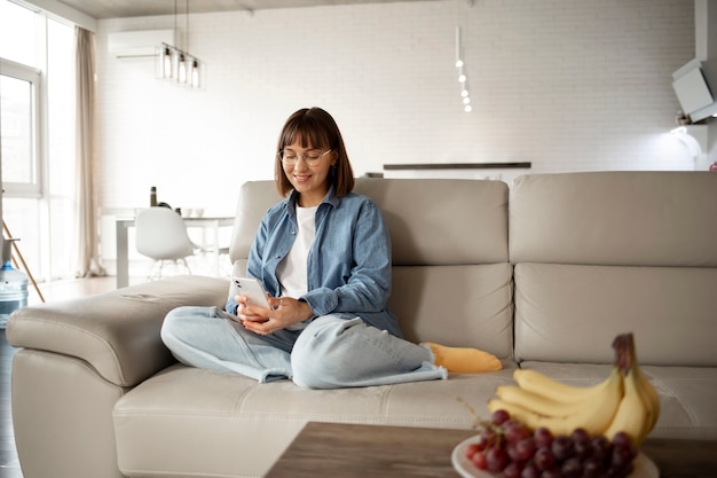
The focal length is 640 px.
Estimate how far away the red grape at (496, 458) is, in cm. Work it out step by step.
Opposite edges: (495, 447), (495, 473)
Actual size ≈ 3.4 cm
Size in pixels = 473 - 447 = 26 px
Depth = focal length × actual size / size in pixels = 640 × 3.4 / 26 = 83.7 cm
